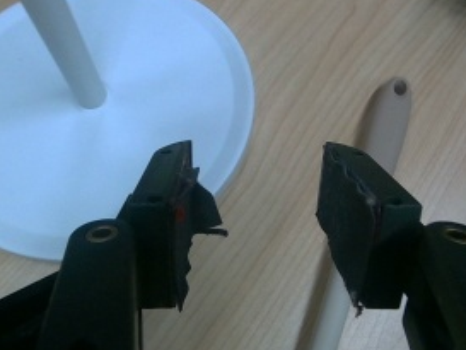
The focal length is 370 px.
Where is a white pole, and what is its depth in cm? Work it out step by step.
Pixel: (64, 35)
Edge pixels: (40, 35), (73, 17)
Apparent span = √((73 − 40)² + (35 − 17)²) = 38 px
Actual span ≈ 1.8 cm
Distance = focal length × actual span / apparent span = 370 × 1.8 / 38 = 17.5 cm
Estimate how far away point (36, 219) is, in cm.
20.8
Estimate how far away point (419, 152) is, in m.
0.24
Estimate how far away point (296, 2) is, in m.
0.29
